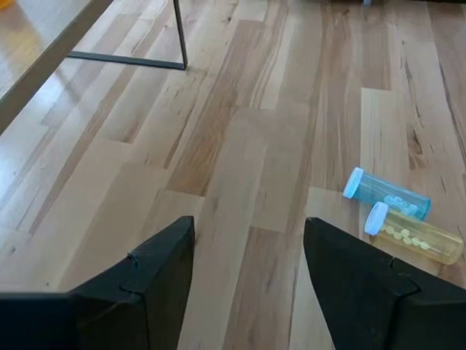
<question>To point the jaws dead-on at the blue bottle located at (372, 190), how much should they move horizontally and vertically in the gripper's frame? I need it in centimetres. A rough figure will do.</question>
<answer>In the gripper's frame, pointing the fingers straight at the blue bottle located at (372, 190) calls for a shift of 11 centimetres to the right and 4 centimetres down.</answer>
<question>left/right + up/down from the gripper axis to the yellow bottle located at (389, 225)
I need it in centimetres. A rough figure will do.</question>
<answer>You'd move 12 centimetres to the right and 6 centimetres down.</answer>
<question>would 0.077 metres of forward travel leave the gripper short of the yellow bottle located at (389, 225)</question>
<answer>Yep.</answer>
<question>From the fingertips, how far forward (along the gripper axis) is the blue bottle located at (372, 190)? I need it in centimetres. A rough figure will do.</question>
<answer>14 centimetres more.</answer>
